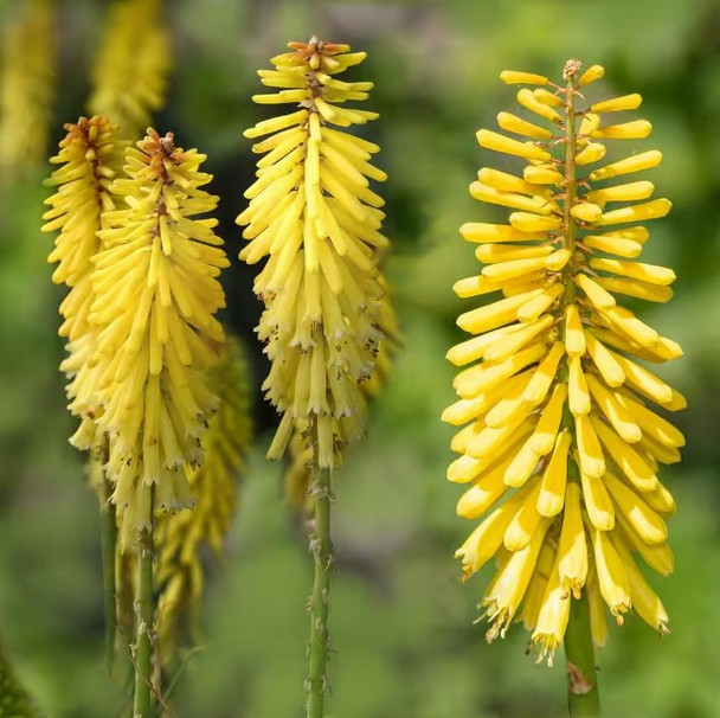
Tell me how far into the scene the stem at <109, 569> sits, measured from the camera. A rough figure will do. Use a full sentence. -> From the lens, the stem at <109, 569> is about 0.67 m away.
